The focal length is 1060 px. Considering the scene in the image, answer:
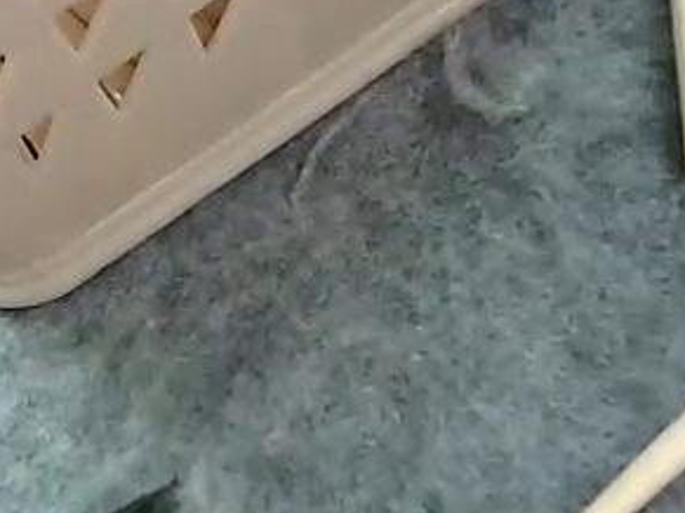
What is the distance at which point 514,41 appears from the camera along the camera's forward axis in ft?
0.589

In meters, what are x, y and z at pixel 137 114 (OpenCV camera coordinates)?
(-0.030, -0.021, 0.157)

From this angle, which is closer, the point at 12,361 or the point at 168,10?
the point at 168,10

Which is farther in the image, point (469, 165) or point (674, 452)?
point (469, 165)

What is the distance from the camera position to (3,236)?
0.162m

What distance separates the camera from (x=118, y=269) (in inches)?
6.95

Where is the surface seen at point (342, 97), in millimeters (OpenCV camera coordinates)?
(0, -26, 179)

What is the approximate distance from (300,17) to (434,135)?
0.030 metres

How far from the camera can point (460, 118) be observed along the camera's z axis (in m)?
0.176

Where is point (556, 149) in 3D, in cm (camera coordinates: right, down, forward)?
(3.3, -1.6, 17.1)

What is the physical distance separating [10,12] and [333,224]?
2.52 inches

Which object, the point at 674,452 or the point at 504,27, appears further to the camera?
the point at 504,27

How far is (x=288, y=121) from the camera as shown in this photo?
6.97 inches

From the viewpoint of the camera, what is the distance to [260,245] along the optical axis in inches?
6.84

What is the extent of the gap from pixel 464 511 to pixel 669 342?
0.037 metres

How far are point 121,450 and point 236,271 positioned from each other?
34 mm

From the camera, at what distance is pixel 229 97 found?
0.548ft

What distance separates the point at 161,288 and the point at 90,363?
0.056 ft

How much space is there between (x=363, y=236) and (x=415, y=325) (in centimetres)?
1.7

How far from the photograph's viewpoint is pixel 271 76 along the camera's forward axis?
0.169 meters

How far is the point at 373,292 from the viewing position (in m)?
0.167
